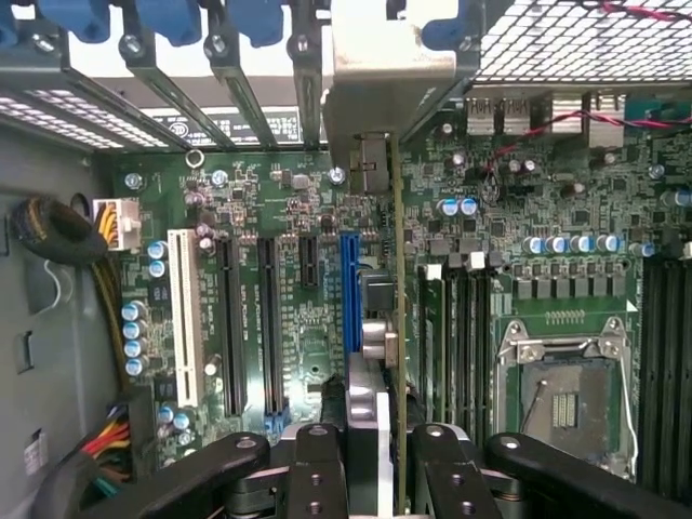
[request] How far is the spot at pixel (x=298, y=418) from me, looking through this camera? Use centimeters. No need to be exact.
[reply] Roughly 22 cm.
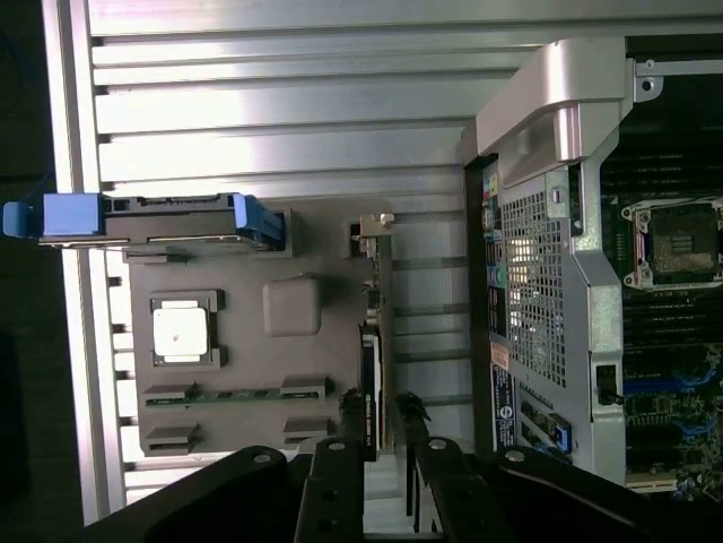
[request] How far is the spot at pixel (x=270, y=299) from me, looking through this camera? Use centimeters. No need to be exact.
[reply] Roughly 23 cm.
